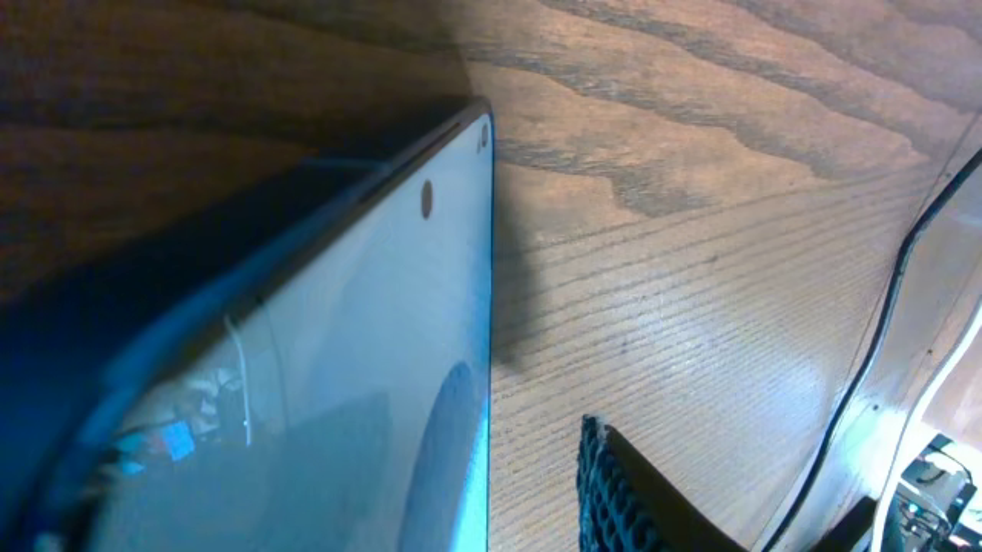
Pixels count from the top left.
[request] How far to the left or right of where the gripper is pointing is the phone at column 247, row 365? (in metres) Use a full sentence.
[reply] In the left-right direction, the phone at column 247, row 365 is displaced from the claw by 0.027 metres to the left.
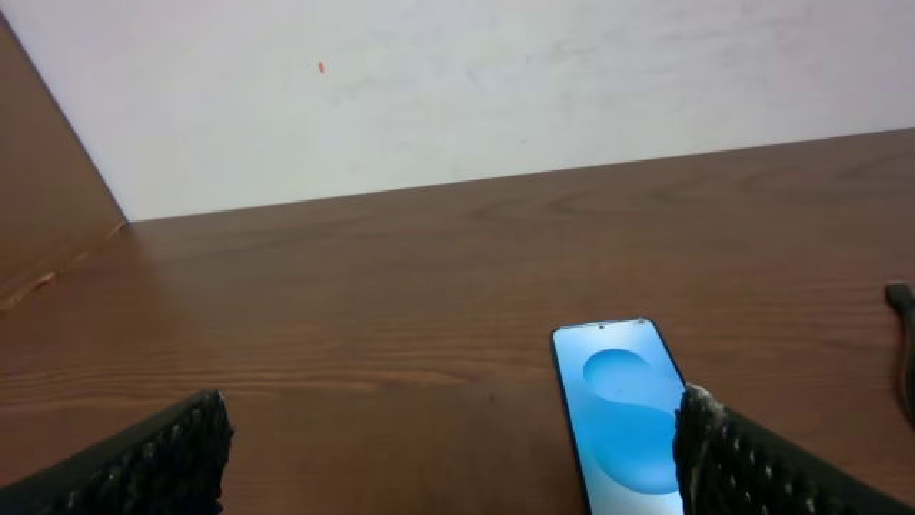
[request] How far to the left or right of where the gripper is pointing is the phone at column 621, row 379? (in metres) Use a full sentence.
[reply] In the left-right direction, the phone at column 621, row 379 is displaced from the claw by 0.100 metres to the right.
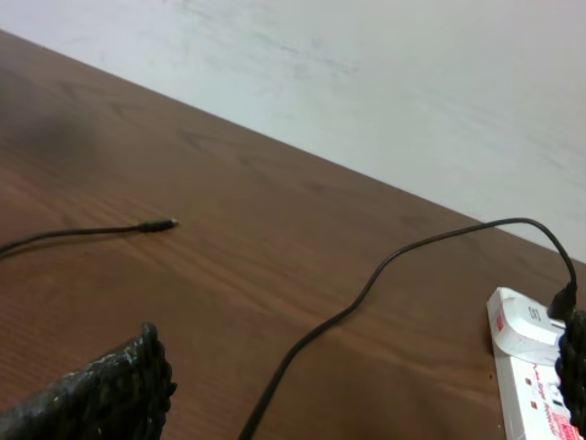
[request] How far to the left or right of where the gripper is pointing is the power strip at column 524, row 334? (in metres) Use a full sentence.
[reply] In the left-right direction, the power strip at column 524, row 334 is displaced from the claw by 0.138 metres to the right.
